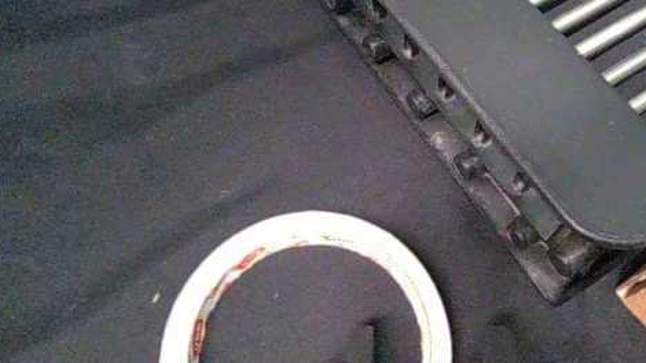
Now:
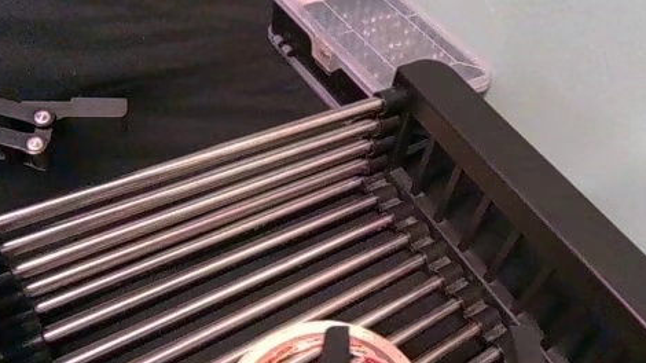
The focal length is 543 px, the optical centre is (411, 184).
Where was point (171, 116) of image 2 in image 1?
out of view
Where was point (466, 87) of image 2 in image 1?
out of view
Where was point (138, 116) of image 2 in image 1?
out of view
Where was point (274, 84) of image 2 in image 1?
out of view
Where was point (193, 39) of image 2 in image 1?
out of view
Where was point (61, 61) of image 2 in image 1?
out of view
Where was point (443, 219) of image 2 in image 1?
out of view
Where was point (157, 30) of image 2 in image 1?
out of view
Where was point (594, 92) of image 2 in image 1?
out of view
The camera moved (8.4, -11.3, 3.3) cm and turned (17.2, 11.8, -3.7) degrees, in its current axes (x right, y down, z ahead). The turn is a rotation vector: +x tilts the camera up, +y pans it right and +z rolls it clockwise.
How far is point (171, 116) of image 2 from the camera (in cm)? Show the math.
Match in image 1: out of view, so can't triangulate
Depth ~ 35.5 cm
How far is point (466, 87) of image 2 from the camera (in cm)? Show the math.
Match in image 1: out of view, so can't triangulate
Depth ~ 29.6 cm
